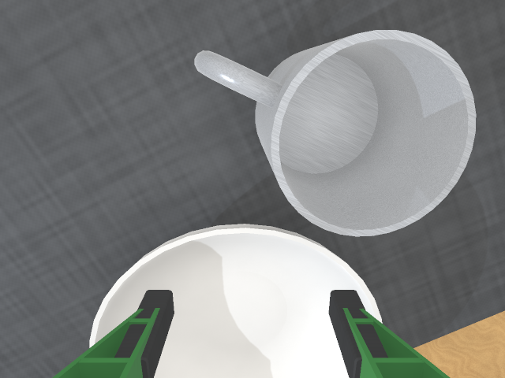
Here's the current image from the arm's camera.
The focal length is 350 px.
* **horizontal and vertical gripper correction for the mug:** right 6.8 cm and up 5.4 cm
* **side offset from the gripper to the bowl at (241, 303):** left 0.8 cm
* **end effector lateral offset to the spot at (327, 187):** right 4.3 cm
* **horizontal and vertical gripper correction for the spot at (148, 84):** left 6.0 cm and up 8.0 cm
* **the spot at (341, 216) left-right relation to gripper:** right
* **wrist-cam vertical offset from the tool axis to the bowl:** down 7.2 cm
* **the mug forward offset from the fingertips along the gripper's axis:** 9.9 cm
